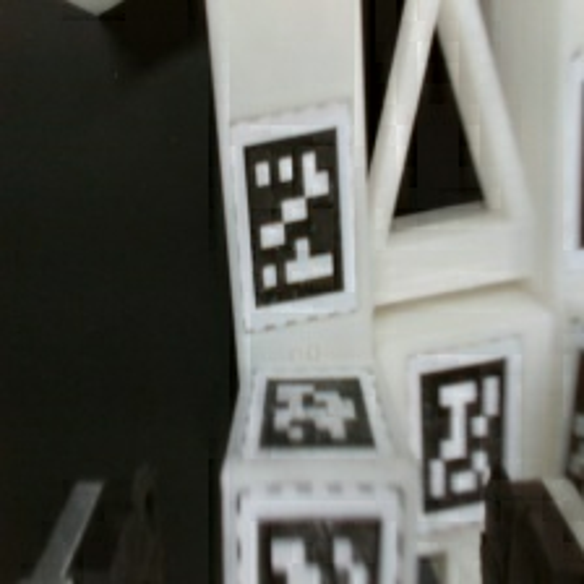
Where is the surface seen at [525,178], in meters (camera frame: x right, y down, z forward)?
(0.054, -0.014, 0.098)

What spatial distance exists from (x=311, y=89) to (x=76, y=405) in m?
0.161

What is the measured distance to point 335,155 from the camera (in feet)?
0.293

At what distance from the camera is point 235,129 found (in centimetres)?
8.9

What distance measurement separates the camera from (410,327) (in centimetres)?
9.6

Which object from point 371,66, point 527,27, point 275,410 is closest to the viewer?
point 275,410

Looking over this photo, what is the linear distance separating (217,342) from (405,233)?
0.373 ft

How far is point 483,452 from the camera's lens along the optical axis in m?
0.095

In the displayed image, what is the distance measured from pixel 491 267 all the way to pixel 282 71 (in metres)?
0.055

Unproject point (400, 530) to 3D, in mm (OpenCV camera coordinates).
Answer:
(17, 22, 66)

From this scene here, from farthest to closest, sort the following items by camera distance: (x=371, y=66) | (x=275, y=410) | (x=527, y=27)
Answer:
(x=371, y=66), (x=527, y=27), (x=275, y=410)

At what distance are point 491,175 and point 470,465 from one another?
0.129ft

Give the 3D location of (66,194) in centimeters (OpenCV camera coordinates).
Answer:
(-10.1, -2.3, 18.2)

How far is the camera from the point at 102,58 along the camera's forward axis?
6.89 inches

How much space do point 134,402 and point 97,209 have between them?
0.053 meters

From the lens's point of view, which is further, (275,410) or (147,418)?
(147,418)

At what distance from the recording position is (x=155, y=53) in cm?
17.5

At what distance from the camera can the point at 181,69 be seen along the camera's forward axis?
0.176 metres

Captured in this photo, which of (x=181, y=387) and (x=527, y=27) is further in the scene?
(x=181, y=387)

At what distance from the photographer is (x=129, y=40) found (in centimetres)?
17.4

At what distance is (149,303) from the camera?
18.9cm

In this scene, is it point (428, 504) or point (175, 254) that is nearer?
point (428, 504)
